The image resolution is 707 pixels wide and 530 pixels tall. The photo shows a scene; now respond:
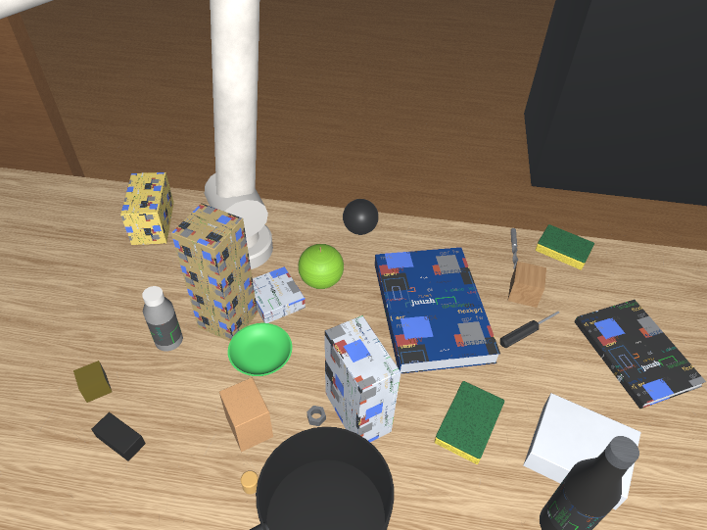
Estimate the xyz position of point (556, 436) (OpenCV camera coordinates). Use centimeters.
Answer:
(29.0, 24.4, 82.4)

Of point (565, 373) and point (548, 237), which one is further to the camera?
point (548, 237)

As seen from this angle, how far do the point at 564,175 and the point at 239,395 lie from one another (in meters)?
1.783

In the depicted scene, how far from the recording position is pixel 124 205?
1.076 meters

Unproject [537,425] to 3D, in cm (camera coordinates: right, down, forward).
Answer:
(27.9, 24.4, 87.8)

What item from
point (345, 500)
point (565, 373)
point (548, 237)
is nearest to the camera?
point (345, 500)

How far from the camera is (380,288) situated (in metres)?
1.053

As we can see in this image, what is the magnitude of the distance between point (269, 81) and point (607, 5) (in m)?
1.540

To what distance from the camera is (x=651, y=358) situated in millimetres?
955

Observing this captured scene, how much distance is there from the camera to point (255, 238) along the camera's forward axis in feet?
3.514

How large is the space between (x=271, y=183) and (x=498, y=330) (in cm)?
143.5

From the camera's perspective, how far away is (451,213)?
7.097ft

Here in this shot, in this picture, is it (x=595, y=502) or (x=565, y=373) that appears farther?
(x=565, y=373)

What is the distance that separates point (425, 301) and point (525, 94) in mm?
2062

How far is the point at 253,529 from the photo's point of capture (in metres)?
0.680

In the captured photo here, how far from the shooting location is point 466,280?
104.1 centimetres

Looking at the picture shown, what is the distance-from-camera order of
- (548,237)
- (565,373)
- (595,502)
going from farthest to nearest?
1. (548,237)
2. (565,373)
3. (595,502)

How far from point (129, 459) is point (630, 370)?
2.568ft

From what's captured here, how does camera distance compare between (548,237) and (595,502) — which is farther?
(548,237)

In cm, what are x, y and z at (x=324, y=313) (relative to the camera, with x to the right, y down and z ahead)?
(-5.1, 8.6, 101.8)

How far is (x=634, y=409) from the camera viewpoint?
0.907 metres

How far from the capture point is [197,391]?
908 millimetres

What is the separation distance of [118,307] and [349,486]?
0.511 metres
